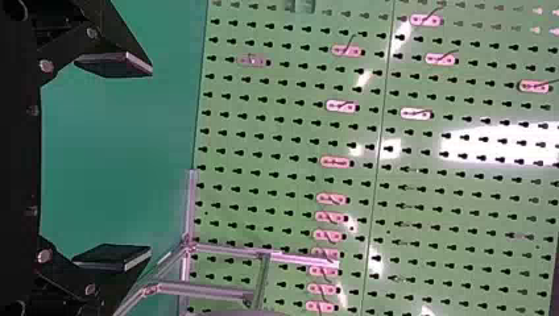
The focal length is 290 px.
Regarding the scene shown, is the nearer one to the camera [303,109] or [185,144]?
[185,144]

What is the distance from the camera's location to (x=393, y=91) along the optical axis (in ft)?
2.495

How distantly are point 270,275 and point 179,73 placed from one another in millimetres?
571

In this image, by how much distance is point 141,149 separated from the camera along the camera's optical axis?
0.511 m

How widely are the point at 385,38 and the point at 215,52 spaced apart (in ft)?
1.502

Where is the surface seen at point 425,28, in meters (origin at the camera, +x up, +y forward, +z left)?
(0.352, 0.752, -0.390)

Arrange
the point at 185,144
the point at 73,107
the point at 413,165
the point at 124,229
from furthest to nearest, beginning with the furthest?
the point at 413,165 > the point at 185,144 > the point at 124,229 > the point at 73,107

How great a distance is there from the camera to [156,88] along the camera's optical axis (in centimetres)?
54.2

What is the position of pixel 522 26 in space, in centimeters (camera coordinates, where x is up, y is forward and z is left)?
(35.2, 74.6, -64.4)

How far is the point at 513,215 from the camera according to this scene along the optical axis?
762mm

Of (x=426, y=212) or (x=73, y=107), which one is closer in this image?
(x=73, y=107)

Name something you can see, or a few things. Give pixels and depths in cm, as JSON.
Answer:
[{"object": "metal stand", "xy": [211, 289], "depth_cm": 54.5}]

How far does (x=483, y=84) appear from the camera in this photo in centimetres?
75.1

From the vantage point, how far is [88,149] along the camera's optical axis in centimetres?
37.7

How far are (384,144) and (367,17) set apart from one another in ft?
1.131

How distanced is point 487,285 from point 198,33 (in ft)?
3.330

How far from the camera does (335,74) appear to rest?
2.498 ft

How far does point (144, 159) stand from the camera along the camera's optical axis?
1.710 feet
